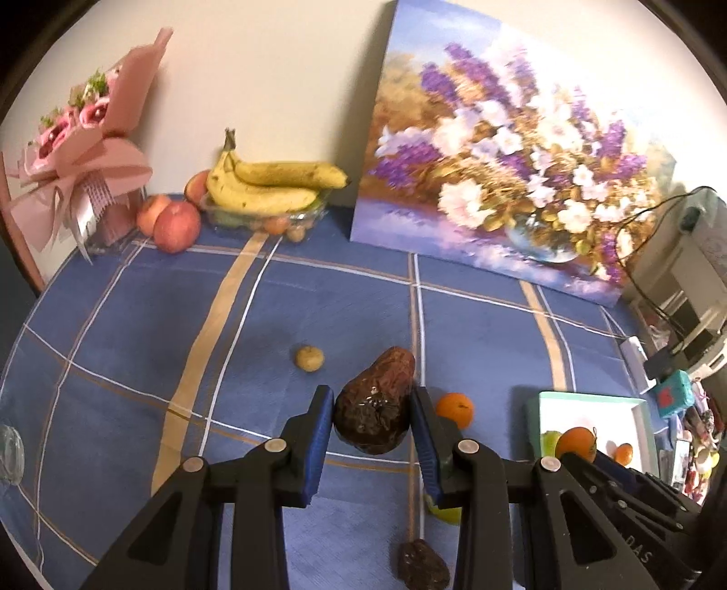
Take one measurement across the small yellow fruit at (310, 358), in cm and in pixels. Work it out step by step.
Actual size ~ 2.6 cm
Edge pixels: (297, 351), (321, 365)
Size in the image = sqrt((321 - 297)**2 + (365 - 351)**2) = 28 px
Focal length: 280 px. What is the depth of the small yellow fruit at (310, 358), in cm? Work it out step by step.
Distance from the camera = focal length * actual size / size in the image = 280 * 2.6 / 28 = 26.0 cm
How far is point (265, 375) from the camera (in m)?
0.250
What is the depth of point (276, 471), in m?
0.066
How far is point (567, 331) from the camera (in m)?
0.362
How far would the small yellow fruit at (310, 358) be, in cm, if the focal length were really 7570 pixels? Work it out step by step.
Distance from the camera = focal length * actual size / size in the image = 7570 * 2.6 / 28 = 702.9 cm
